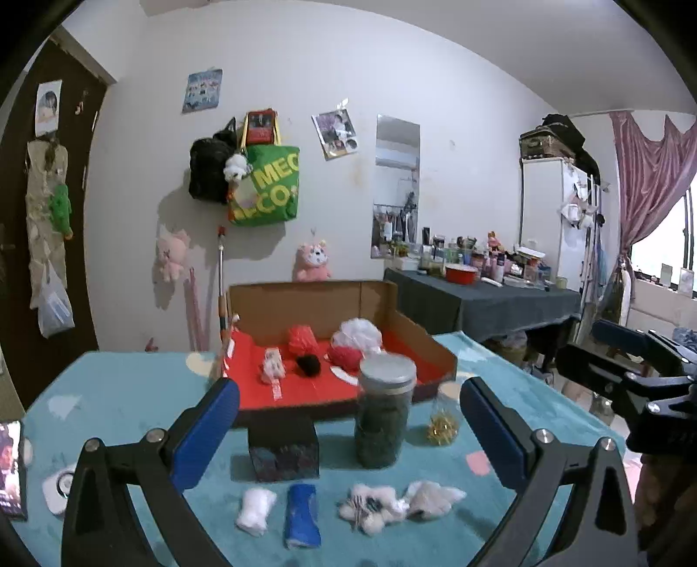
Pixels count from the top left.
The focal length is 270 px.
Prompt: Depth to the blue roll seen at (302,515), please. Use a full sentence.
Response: The camera depth at the blue roll seen at (302,515) is 18.1 centimetres.

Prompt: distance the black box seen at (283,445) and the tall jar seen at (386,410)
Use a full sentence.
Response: The distance separating the black box seen at (283,445) and the tall jar seen at (386,410) is roughly 10.1 centimetres.

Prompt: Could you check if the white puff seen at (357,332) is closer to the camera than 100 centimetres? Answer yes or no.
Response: yes

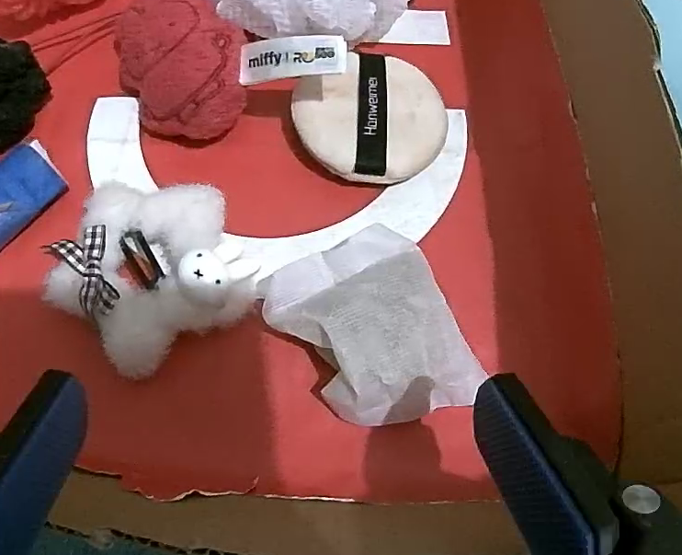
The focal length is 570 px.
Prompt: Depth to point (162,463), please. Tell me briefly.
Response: The camera depth at point (162,463) is 14.2 centimetres.

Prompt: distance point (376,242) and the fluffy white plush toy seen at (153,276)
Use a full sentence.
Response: The distance separating point (376,242) and the fluffy white plush toy seen at (153,276) is roughly 6.4 centimetres.

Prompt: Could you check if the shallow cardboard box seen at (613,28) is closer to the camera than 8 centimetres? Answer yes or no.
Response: no

